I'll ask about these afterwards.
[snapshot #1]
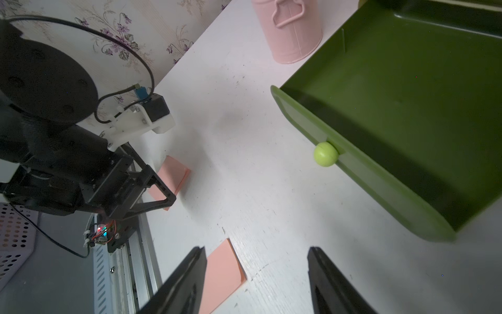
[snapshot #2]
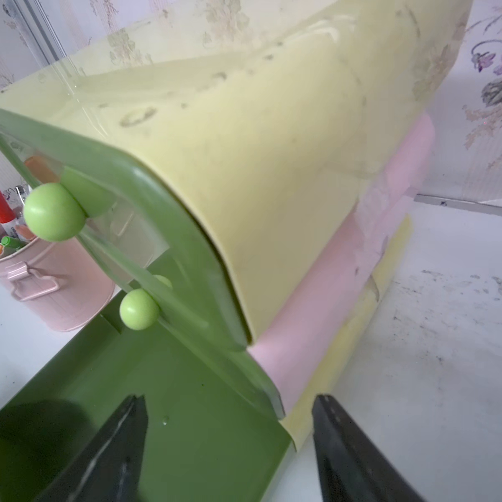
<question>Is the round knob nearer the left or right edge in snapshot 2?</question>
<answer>Left.</answer>
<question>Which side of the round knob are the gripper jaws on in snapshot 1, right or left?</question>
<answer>Left.</answer>
